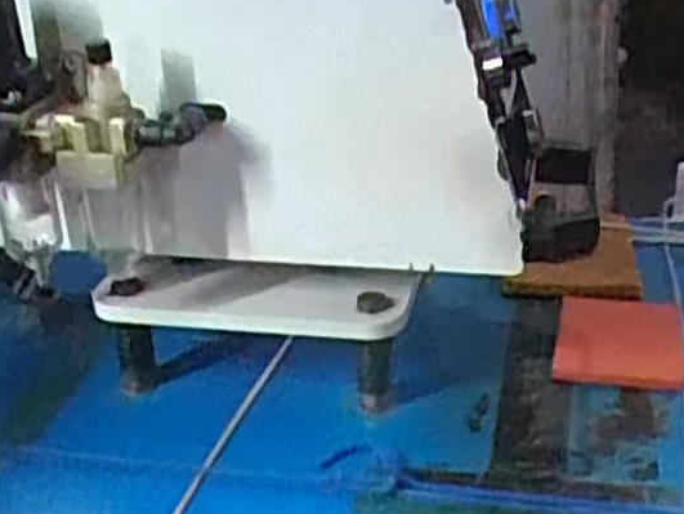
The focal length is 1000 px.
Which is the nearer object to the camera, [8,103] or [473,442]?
[8,103]

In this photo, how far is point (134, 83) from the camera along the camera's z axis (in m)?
0.549

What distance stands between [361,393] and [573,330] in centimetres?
15.2

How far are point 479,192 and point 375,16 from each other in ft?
0.359

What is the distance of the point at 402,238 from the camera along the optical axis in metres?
0.553

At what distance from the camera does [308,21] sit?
51.3 cm

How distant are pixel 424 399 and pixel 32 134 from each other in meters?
0.279

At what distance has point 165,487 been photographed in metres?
0.547

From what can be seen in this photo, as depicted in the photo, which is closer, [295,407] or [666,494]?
[666,494]

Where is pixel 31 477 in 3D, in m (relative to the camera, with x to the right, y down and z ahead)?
(-0.174, 0.124, 0.567)

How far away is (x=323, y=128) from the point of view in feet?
1.766

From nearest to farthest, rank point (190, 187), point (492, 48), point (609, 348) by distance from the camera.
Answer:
point (492, 48)
point (190, 187)
point (609, 348)

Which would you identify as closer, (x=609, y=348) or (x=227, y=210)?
(x=227, y=210)

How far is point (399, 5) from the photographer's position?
1.604ft

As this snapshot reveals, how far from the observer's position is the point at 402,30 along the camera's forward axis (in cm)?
49.5

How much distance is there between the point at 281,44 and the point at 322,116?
0.044m

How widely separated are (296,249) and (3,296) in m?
0.275

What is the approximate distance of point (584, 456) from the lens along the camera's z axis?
0.562 m

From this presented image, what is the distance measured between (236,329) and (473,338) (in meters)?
0.174

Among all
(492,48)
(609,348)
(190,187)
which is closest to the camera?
(492,48)

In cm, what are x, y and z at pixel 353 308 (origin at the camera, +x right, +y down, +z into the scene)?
(0.7, 3.0, 59.0)

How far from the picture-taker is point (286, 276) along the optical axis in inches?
23.18

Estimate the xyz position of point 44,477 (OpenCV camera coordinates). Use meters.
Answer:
(-0.167, 0.123, 0.566)
